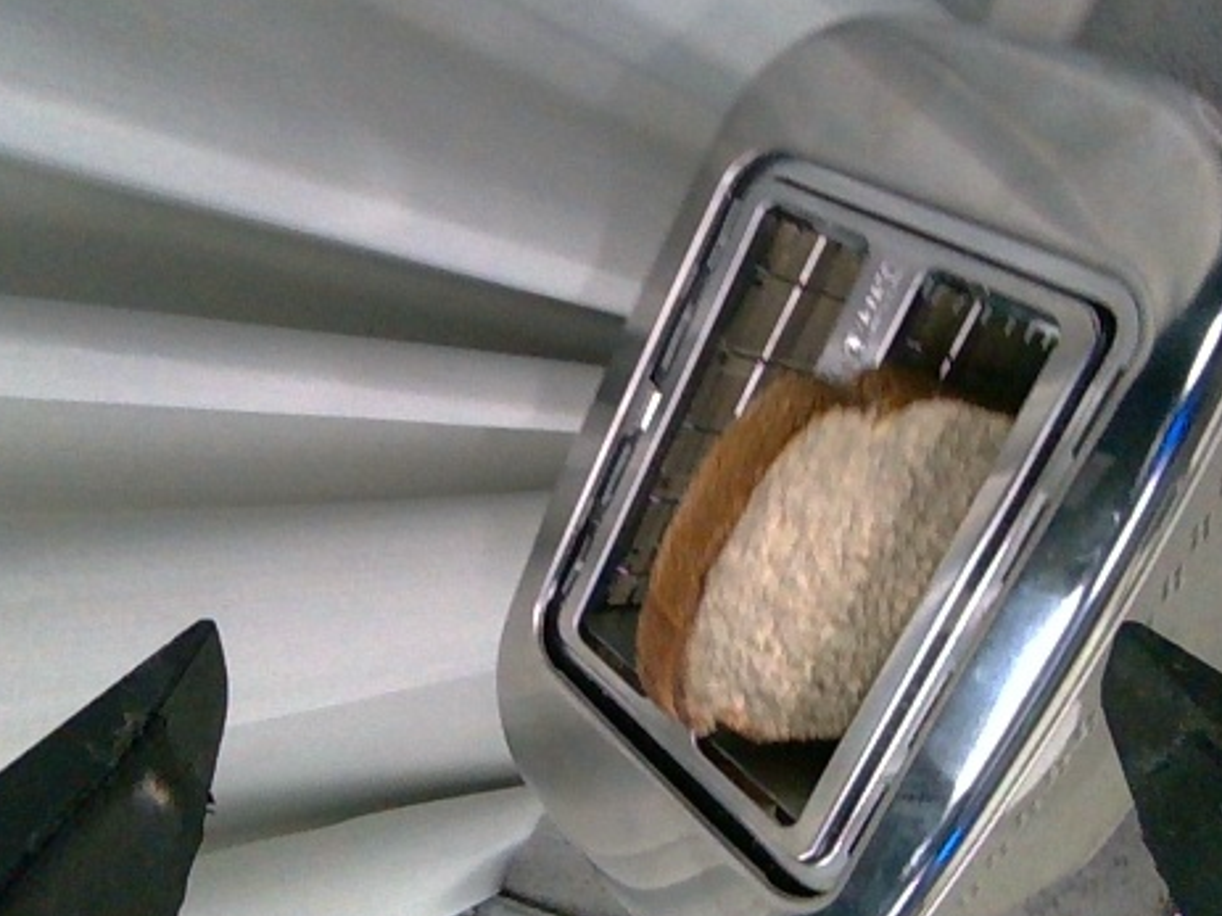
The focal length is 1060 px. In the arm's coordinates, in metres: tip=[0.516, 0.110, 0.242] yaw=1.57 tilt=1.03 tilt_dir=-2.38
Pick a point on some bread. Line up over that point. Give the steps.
Bread: at (822, 513)
Spot straight below the gripper: (1197, 619)
Offset right in the image ≈ -0.071 m
Offset up in the image ≈ 0.022 m
Image right, in the arm's axes = (cos(yaw), sin(yaw)) = (cos(1.57), sin(1.57)) = (0.001, 1.000)
Image up, in the arm's axes = (-sin(yaw), cos(yaw)) = (-1.000, 0.001)
Move = offset right · image right + offset up · image up = -0.071 · (0.001, 1.000) + 0.022 · (-1.000, 0.001) = (-0.022, -0.071) m
Target = tip + move = (0.516, 0.110) + (-0.022, -0.071) = (0.494, 0.039) m
Distance to move = √((-0.022)² + (-0.071)²) = 0.074 m
Lined up before the move (within 0.02 m)? 0.074 ≥ 0.02, so no
